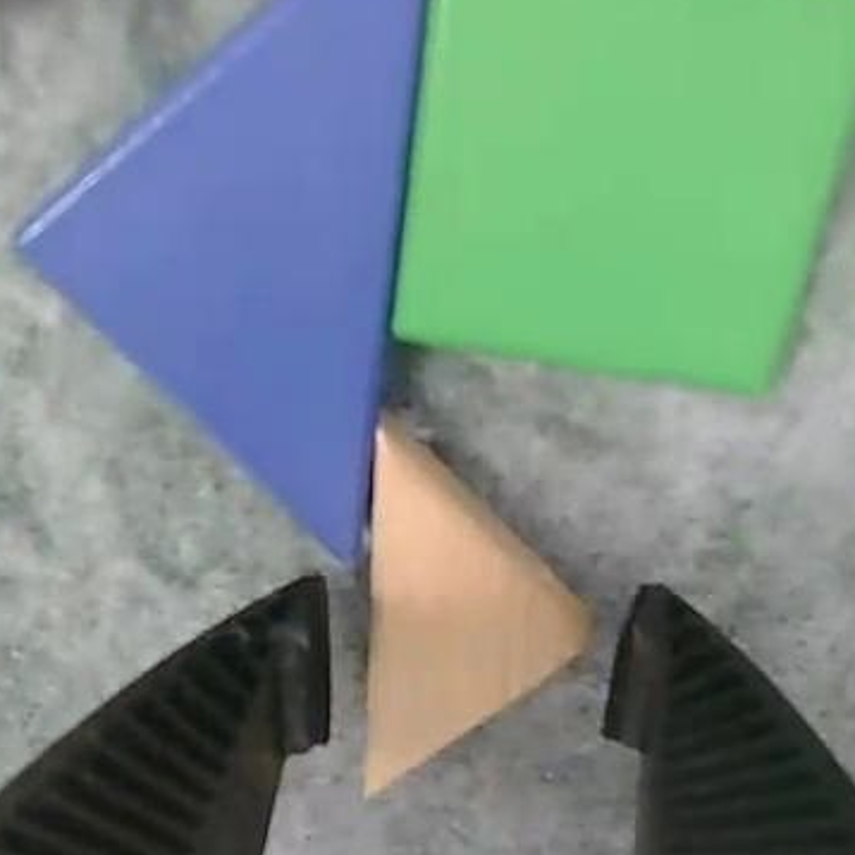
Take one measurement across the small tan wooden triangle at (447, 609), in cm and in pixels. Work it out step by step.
True size ≈ 2.3 cm
Endpoints: (370, 607), (588, 613)
Apparent size = √((588 - 370)² + (613 - 607)²) = 218 px
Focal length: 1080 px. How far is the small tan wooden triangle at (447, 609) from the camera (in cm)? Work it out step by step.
Distance = focal length × true size / apparent size = 1080 × 2.3 / 218 = 11.4 cm
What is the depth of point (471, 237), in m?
0.096
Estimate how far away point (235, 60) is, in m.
0.091
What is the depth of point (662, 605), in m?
0.113
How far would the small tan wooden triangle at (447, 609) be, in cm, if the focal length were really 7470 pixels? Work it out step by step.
Distance = focal length × true size / apparent size = 7470 × 2.3 / 218 = 78.8 cm
